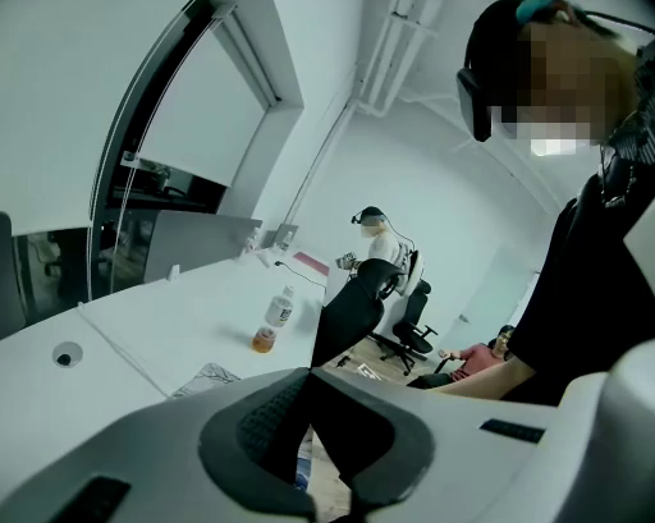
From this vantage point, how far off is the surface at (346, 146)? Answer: Approx. 91.2 in
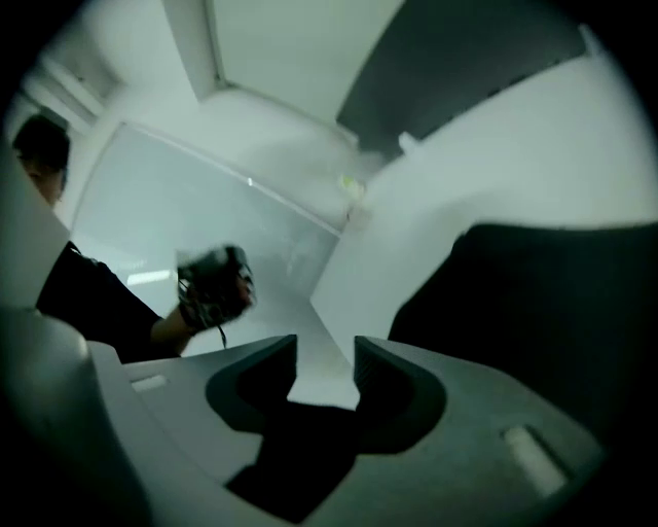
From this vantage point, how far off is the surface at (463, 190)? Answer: Approx. 7.4 in
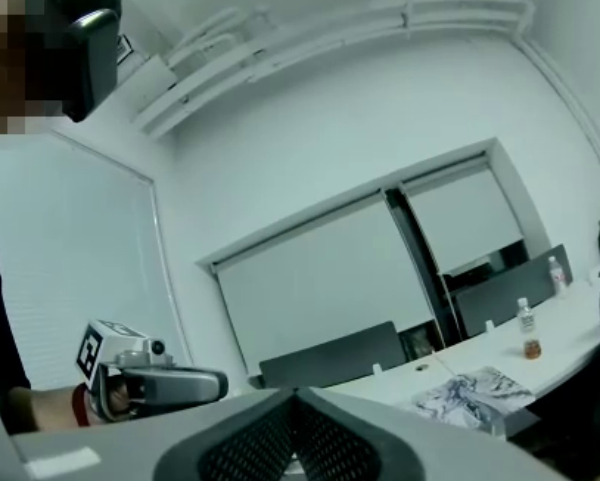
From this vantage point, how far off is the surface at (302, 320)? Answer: Approx. 51.4 in
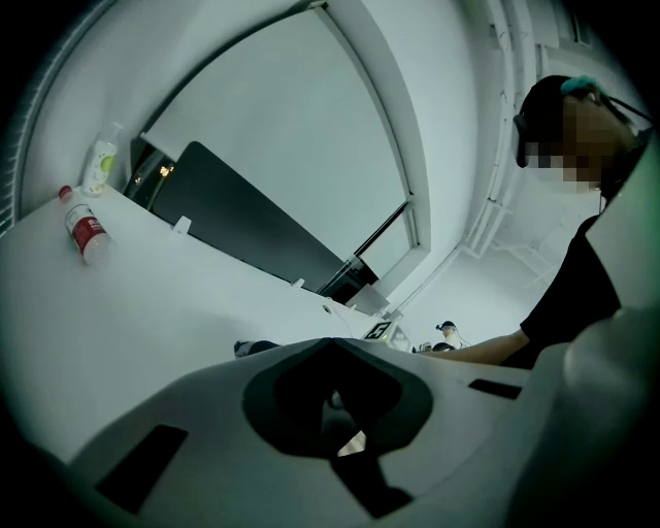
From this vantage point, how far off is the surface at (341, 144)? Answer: Approx. 24.8 in
